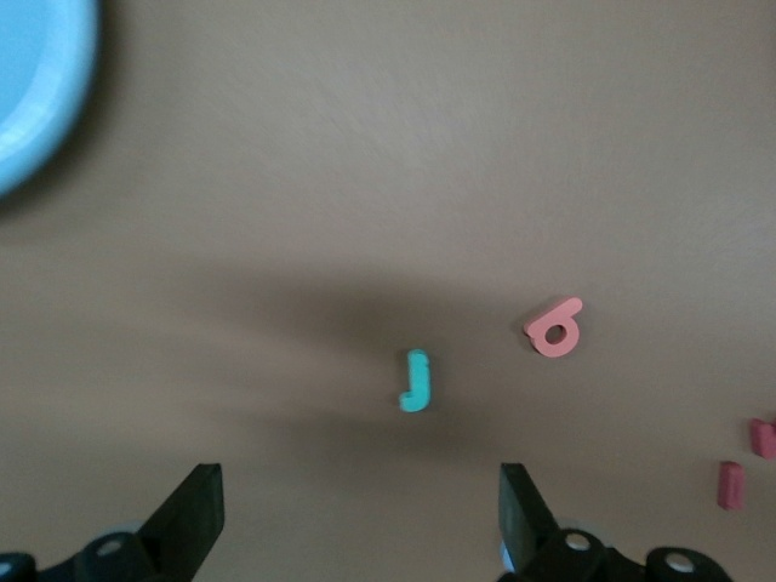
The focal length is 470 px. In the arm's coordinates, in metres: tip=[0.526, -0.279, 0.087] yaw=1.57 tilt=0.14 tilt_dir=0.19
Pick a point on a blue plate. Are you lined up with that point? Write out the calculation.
Blue plate: at (46, 35)
Where the gripper would land: (368, 375)
Error right in the picture ≈ -0.136 m
Error up in the picture ≈ 0.167 m
Picture right, in the arm's axes = (cos(yaw), sin(yaw)) = (cos(1.57), sin(1.57)) = (0.001, 1.000)
Picture up, in the arm's axes = (-sin(yaw), cos(yaw)) = (-1.000, 0.001)
Move = error right × picture right + error up × picture up = -0.136 × (0.001, 1.000) + 0.167 × (-1.000, 0.001) = (-0.167, -0.136) m
New position = tip + move = (0.526, -0.279) + (-0.167, -0.136) = (0.359, -0.415) m
Distance to move = √((-0.167)² + (-0.136)²) = 0.215 m
Lined up (within 0.02 m)? 0.215 ≥ 0.02, so no
